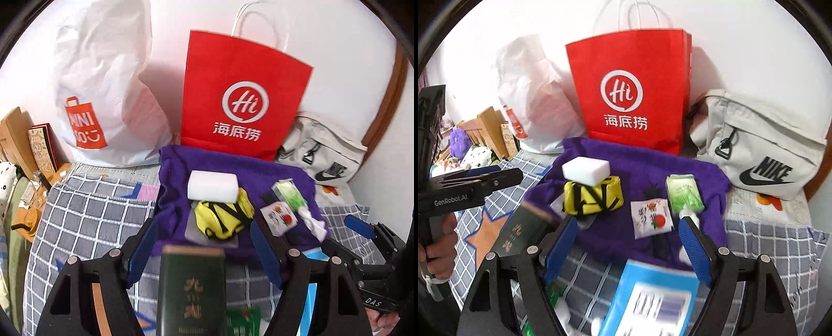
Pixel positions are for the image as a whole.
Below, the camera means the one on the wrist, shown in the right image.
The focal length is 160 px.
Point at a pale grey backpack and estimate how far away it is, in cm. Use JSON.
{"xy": [759, 147], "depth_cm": 20.8}
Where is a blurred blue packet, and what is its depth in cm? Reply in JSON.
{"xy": [650, 296], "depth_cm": 12.8}
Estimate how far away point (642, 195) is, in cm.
28.7
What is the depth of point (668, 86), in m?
0.23
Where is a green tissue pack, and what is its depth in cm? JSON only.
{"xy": [684, 192], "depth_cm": 24.8}
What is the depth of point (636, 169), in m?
0.33
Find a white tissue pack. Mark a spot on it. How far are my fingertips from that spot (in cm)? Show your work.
Where the fingertips would meet: at (629, 219), depth ≈ 12.9 cm
White tissue pack: at (650, 218), depth ≈ 23.9 cm
Forward = object depth − fingertip depth = 23.9 − 12.9 = 11.0 cm
Right of the fingertips ≈ 3.4 cm
Down from the fingertips ≈ 3.0 cm
Straight-line distance = √(forward² + right² + down²) = √(11.0² + 3.4² + 3.0²) = 11.9 cm
